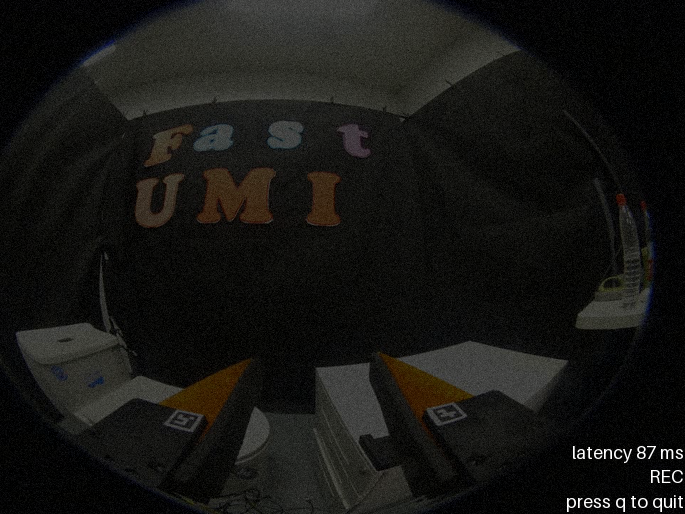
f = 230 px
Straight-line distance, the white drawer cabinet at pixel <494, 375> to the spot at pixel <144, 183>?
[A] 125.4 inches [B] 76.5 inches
[B]
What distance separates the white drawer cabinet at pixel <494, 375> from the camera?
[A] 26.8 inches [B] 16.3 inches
[B]
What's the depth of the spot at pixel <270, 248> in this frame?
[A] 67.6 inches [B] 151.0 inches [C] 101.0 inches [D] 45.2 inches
[D]
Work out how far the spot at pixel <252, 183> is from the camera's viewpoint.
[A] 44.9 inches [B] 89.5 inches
[A]
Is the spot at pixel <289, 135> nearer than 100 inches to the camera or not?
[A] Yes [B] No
[A]
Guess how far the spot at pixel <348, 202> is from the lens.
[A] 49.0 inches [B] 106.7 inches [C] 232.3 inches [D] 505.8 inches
[A]
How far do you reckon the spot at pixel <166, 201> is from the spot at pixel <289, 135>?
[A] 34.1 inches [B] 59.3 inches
[A]
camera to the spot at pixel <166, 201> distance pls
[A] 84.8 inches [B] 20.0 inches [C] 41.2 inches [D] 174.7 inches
[C]
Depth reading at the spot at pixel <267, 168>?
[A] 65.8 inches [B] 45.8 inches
[B]
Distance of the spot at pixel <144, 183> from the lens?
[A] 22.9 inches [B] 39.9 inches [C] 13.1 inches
[B]
